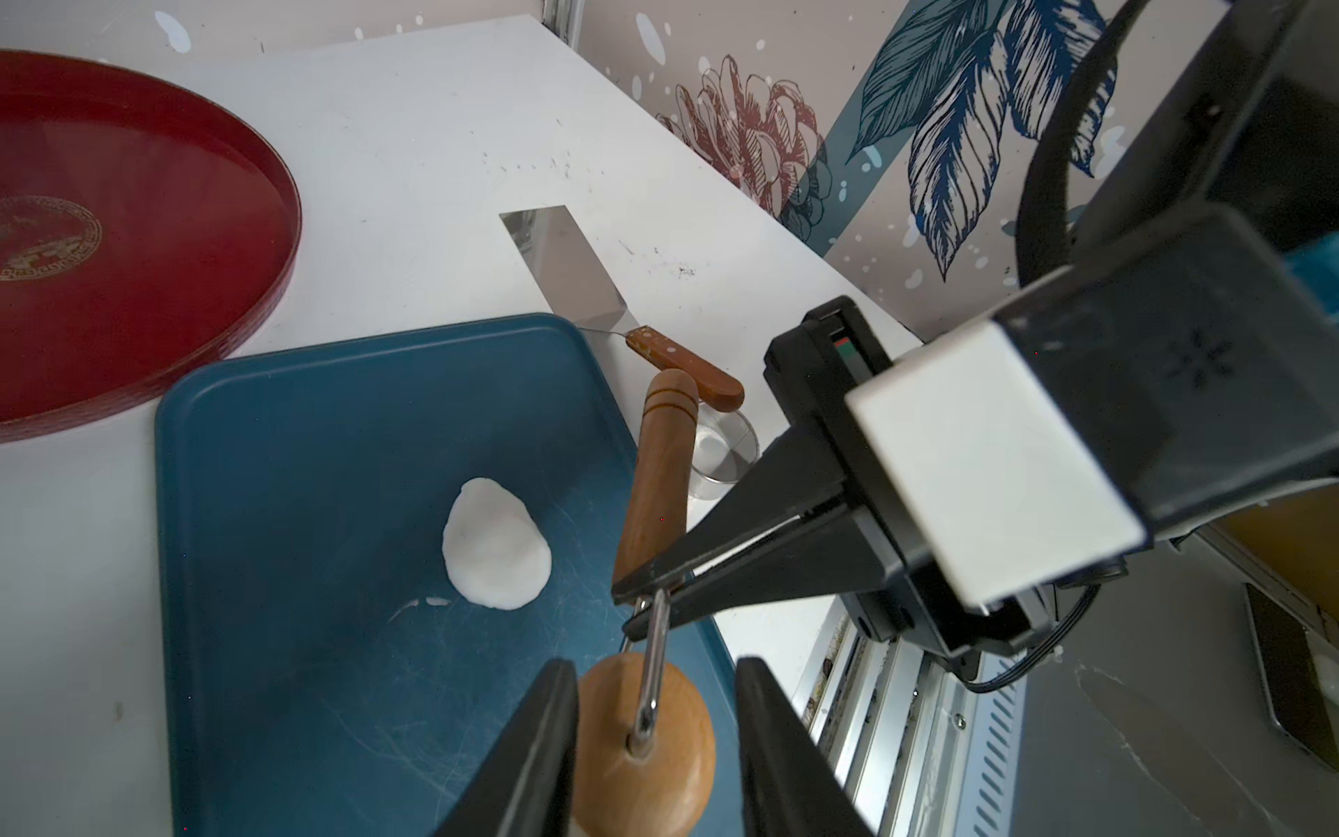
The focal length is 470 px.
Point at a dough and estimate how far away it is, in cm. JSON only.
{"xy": [496, 543], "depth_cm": 29.0}
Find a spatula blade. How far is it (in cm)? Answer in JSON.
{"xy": [572, 268], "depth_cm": 45.2}
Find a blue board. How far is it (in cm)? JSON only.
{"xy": [289, 471], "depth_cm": 28.6}
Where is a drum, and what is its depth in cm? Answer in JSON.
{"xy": [642, 731], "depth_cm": 10.2}
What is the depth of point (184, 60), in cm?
42.2
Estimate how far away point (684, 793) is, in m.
0.10
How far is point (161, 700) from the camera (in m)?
0.23
